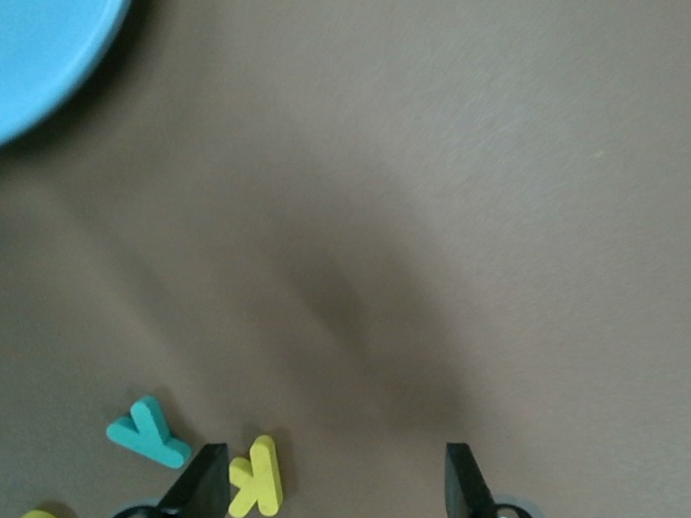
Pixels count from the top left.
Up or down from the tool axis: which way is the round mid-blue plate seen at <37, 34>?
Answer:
Up
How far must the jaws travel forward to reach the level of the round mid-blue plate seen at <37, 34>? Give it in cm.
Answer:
2.0 centimeters
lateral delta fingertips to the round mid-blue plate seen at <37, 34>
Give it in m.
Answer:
Left 0.108 meters
